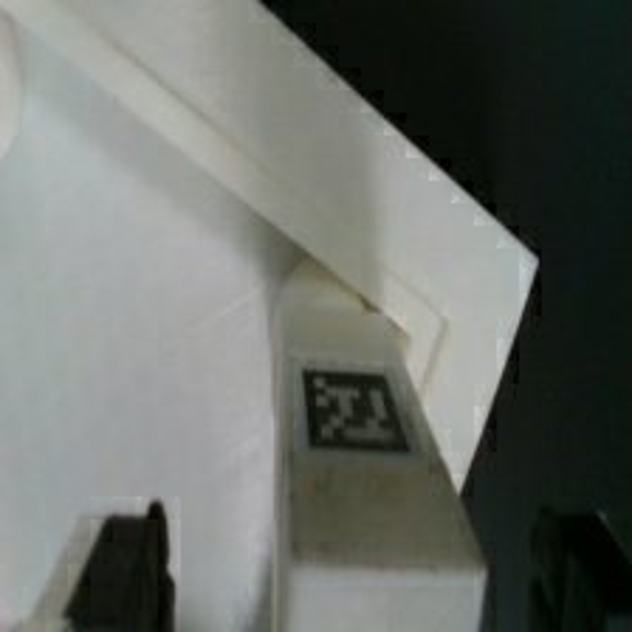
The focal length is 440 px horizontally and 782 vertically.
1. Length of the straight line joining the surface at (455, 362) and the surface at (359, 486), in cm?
6.5 cm
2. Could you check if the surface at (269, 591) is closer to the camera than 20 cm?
yep
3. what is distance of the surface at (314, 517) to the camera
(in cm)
7.1 cm
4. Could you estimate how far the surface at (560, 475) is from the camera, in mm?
180 mm
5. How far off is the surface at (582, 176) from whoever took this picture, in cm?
15.8 cm
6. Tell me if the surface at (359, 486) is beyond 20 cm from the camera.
nope
